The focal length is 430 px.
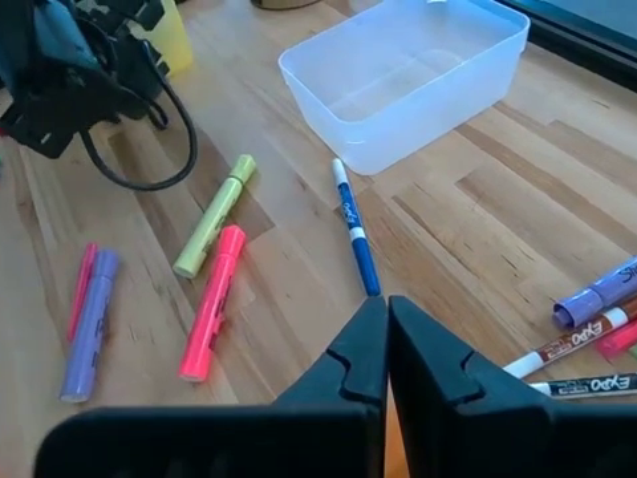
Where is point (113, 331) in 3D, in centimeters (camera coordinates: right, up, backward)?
(-15.3, -6.9, -33.3)

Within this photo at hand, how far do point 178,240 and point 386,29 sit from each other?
0.275 meters

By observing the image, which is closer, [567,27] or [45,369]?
[45,369]

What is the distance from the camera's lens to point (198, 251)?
1.117 feet

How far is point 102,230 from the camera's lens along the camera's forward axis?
1.305 feet

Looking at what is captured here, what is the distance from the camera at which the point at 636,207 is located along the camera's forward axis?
291mm

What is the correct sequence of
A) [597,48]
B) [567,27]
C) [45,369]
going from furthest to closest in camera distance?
[567,27]
[597,48]
[45,369]

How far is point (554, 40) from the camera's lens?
39.8cm

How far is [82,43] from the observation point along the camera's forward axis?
308 mm

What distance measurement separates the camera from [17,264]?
396 millimetres

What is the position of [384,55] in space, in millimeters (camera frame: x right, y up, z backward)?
(66, 184, -423)

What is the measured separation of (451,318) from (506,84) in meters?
0.222

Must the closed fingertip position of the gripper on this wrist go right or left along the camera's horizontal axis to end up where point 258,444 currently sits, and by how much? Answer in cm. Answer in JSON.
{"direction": "left", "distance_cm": 2.4}

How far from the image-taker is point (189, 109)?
0.476m

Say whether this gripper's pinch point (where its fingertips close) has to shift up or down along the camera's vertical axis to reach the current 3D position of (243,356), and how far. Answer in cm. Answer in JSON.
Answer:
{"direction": "down", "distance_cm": 6.2}

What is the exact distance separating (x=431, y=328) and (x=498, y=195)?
0.897 feet

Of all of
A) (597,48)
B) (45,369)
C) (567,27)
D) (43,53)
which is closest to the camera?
(43,53)

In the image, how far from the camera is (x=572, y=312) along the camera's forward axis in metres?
0.246

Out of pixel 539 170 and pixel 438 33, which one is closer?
pixel 539 170

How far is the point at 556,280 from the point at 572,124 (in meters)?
0.156

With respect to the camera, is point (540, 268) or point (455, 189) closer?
point (540, 268)

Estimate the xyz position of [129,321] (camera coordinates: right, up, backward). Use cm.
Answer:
(-14.2, -6.3, -33.4)

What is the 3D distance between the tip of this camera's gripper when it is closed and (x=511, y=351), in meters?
0.188

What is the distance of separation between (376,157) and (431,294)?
4.78 inches

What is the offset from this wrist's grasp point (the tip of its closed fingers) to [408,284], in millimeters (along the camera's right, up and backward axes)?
(45, -14, -191)

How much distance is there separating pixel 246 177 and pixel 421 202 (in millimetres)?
155

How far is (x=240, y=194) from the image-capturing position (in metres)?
0.385
